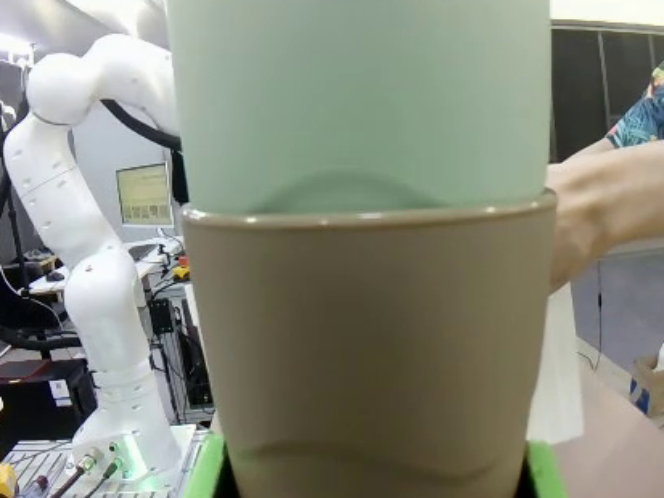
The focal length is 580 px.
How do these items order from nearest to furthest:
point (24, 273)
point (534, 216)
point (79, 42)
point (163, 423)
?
1. point (534, 216)
2. point (163, 423)
3. point (24, 273)
4. point (79, 42)

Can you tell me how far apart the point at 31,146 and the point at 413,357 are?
0.872 metres

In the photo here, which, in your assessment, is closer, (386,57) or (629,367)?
(386,57)

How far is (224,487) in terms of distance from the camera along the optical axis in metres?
0.118

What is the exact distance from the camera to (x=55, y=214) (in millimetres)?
828

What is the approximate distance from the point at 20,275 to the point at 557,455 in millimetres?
2504

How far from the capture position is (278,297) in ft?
0.310

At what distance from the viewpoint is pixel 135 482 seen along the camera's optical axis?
2.916ft

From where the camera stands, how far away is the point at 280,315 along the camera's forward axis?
95 millimetres

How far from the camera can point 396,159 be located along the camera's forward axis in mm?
81

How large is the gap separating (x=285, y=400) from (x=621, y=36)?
284.15 inches

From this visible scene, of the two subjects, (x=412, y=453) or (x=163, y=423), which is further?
(x=163, y=423)

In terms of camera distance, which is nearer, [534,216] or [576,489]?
[534,216]

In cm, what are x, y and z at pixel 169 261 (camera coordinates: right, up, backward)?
(-74.8, -5.1, -259.5)

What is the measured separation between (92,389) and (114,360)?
1.388m

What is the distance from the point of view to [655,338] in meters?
2.892

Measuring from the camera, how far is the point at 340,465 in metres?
0.095

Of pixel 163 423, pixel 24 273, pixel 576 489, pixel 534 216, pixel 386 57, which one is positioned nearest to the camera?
pixel 386 57

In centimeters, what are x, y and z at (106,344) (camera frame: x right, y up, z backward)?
(-36.4, -15.1, -87.6)

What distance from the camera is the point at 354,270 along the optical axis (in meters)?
0.089

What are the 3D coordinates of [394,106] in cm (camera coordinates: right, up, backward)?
(0.9, 2.0, -7.8)

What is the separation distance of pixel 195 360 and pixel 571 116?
5.429 metres

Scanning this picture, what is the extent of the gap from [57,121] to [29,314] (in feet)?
6.596
